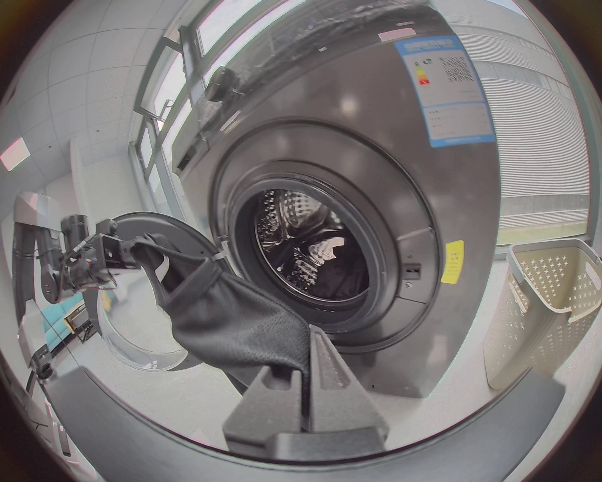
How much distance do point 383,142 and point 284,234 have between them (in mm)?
555

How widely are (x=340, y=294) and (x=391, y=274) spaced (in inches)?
8.63

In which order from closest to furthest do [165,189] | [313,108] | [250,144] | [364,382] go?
[313,108], [250,144], [364,382], [165,189]

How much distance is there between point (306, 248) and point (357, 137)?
52.3 centimetres

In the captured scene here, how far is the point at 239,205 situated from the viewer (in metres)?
0.276

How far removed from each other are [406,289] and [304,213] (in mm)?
434

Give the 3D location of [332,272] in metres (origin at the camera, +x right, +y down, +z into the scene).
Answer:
(0.079, 0.083, 0.419)

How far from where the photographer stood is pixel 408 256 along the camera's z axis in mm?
170

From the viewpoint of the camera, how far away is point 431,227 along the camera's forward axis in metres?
0.139

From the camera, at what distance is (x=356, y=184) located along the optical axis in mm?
169

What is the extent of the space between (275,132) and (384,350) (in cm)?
39.4

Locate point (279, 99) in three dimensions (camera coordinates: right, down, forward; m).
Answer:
(-0.026, -0.166, 0.153)

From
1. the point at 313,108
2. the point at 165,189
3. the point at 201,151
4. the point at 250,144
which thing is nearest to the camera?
the point at 313,108

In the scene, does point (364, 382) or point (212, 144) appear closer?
point (212, 144)

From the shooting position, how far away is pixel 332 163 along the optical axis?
0.171 m

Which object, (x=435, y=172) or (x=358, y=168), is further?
(x=358, y=168)

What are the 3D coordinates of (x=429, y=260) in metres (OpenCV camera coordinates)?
(0.144, 0.023, 0.154)

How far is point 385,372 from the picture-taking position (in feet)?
0.916

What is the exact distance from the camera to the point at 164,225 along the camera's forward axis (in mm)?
295

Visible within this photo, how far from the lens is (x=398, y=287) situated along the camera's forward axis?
0.633 ft

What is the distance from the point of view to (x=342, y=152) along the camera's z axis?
15.8 centimetres

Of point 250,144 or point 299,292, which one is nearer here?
point 250,144

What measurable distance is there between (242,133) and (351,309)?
37.0 centimetres
